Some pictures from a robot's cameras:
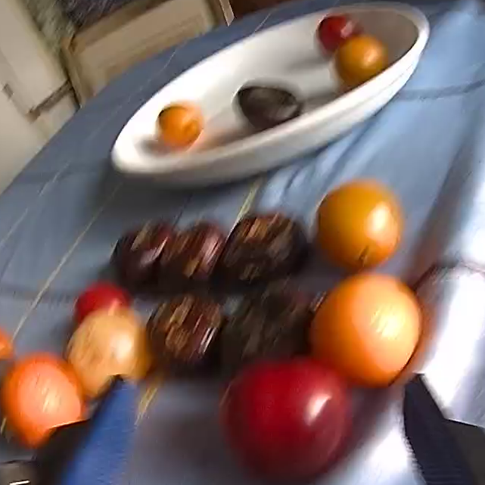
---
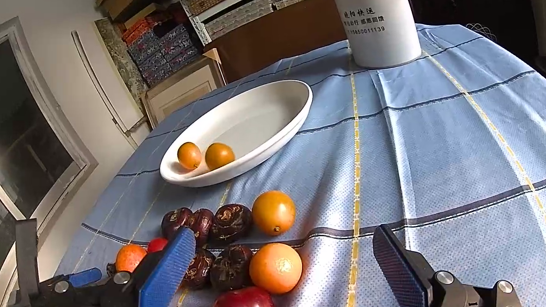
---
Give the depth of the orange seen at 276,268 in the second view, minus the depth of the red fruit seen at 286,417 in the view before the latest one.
2.2 centimeters

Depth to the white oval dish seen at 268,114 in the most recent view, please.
40.0 centimeters

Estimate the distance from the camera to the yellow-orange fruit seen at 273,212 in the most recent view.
19.0 centimeters

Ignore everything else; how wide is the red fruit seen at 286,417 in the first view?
3.9 centimeters

